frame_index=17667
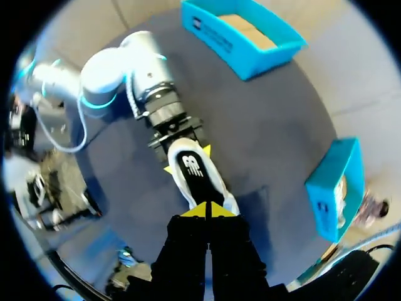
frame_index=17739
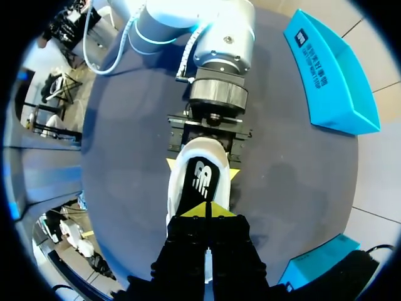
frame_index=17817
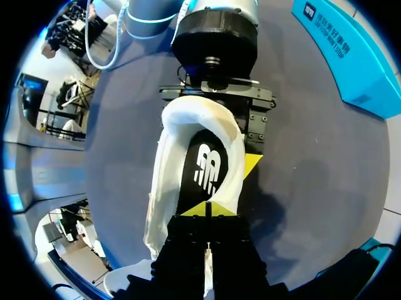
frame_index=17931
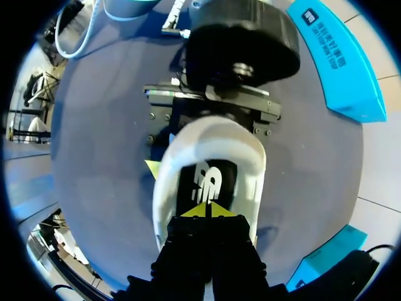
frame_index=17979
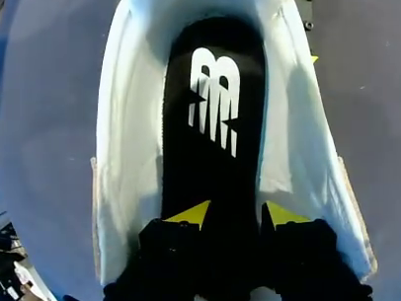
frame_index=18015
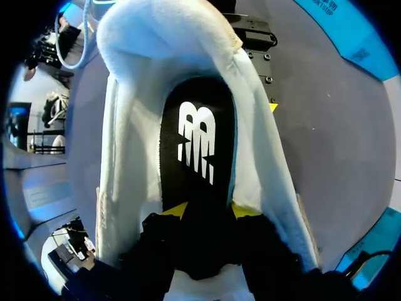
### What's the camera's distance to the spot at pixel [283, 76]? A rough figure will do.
11 cm

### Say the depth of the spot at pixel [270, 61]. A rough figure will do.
12 cm

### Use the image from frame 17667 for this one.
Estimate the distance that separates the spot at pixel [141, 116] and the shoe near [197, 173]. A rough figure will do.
19 cm

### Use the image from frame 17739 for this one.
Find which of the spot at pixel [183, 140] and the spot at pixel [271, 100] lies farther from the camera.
The spot at pixel [271, 100]

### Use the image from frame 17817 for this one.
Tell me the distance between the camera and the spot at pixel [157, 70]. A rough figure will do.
21 cm

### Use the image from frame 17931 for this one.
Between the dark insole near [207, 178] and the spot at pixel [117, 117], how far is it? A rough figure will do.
15 cm

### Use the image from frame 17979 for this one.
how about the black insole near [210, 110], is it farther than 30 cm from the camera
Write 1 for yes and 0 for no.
0

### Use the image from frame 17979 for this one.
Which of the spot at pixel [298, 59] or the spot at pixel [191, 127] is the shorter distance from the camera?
The spot at pixel [298, 59]

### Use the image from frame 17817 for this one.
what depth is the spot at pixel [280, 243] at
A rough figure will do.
16 cm

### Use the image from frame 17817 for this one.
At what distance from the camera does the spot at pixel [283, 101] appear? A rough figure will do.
17 cm

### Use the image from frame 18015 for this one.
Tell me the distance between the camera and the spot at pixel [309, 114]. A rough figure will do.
11 cm

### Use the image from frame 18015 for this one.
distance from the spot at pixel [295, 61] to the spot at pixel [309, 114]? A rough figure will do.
7 cm

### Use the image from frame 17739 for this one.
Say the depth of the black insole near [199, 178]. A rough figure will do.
22 cm

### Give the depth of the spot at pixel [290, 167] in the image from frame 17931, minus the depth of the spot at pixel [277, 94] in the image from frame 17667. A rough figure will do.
-18 cm

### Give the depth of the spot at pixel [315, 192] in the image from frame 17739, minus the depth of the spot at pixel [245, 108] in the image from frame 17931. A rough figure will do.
14 cm

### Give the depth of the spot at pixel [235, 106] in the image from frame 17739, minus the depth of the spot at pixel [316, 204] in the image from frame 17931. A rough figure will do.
-7 cm

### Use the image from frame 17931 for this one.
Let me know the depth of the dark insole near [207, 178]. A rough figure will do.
13 cm

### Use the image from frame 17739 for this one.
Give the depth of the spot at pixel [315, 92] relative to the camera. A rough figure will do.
22 cm

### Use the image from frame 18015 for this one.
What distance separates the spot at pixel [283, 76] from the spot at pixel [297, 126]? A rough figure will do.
6 cm

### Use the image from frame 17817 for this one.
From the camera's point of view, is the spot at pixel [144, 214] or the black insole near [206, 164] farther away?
The spot at pixel [144, 214]

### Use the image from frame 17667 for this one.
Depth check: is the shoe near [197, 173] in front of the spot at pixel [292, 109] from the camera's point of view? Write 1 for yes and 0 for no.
1

